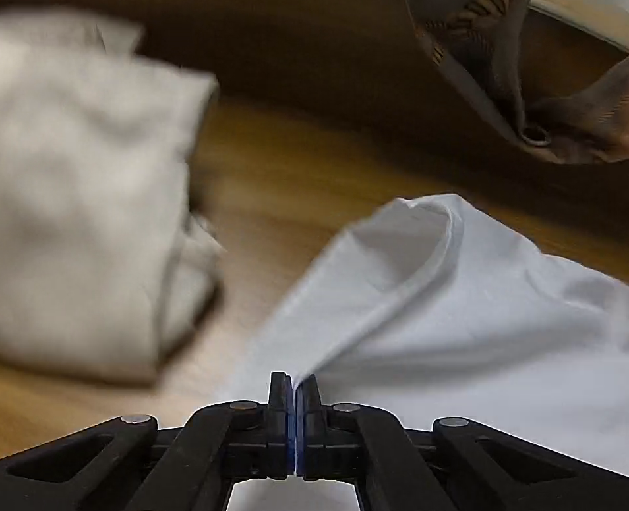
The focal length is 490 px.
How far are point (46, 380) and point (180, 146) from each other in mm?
136

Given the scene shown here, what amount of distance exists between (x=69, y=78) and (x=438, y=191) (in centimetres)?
23.6

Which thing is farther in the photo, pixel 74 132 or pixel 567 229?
pixel 567 229

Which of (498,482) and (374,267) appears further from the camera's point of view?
(374,267)

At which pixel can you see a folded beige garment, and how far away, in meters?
(48, 194), 0.202 meters

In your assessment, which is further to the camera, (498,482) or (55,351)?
(55,351)

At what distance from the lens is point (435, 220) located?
26.5 centimetres

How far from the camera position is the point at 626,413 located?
24.8 cm

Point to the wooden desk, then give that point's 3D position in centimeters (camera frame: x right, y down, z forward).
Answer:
(318, 174), at (0.3, -5.2, 31.5)

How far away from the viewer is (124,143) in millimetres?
218

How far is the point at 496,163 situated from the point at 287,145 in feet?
0.516

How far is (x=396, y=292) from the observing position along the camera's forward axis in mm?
261

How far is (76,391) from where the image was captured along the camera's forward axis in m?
0.215

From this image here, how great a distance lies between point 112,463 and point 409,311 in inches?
7.89

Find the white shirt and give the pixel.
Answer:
(509, 326)

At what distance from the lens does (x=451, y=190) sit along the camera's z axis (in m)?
0.326

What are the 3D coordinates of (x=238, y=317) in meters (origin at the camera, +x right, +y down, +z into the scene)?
(-0.039, 0.031, 0.249)

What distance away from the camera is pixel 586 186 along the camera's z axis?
0.346 meters

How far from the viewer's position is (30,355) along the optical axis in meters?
0.209

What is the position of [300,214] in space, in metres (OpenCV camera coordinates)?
(-0.008, -0.025, 0.294)
